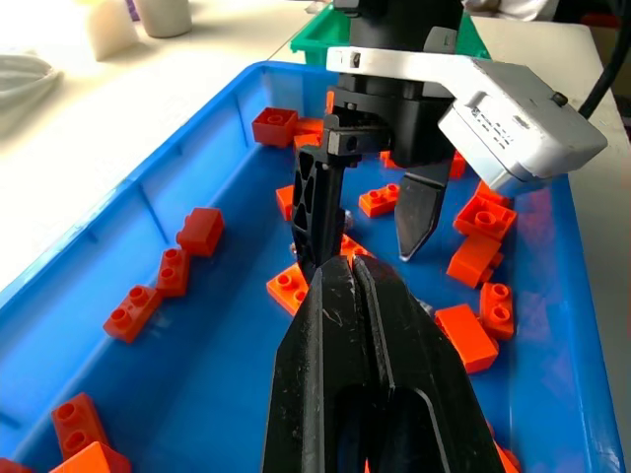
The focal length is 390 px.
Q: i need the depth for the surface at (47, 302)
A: approx. 17 centimetres
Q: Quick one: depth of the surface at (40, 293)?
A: approx. 17 centimetres
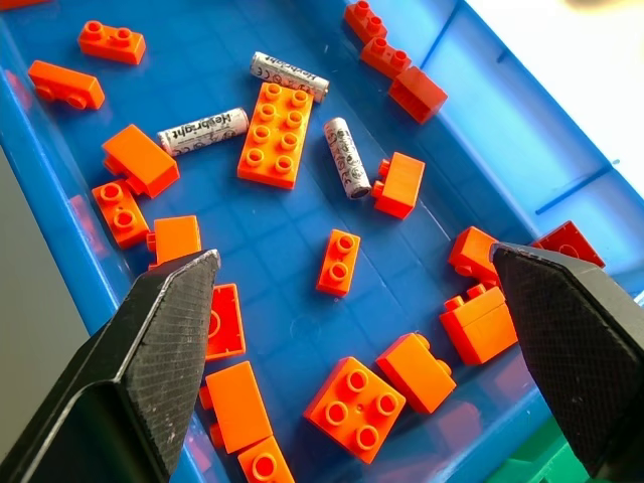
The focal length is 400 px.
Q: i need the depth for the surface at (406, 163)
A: approx. 21 centimetres
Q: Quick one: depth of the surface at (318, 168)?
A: approx. 22 centimetres
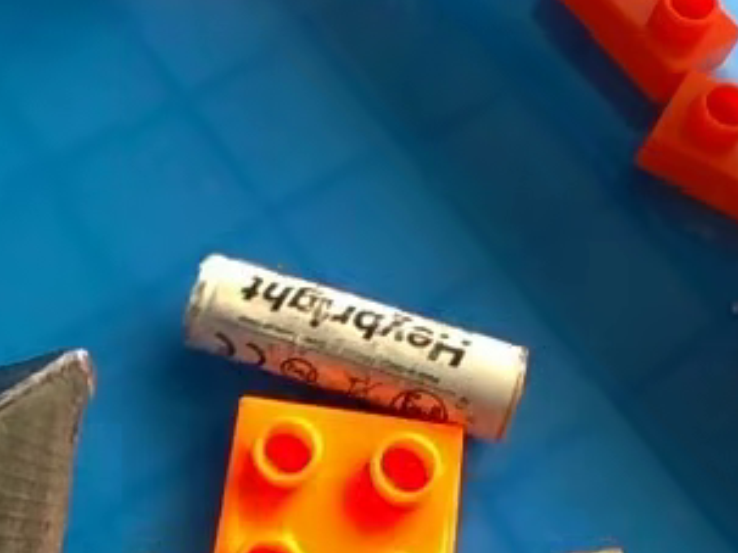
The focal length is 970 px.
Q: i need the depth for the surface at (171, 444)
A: approx. 14 centimetres
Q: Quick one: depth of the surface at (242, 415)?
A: approx. 13 centimetres
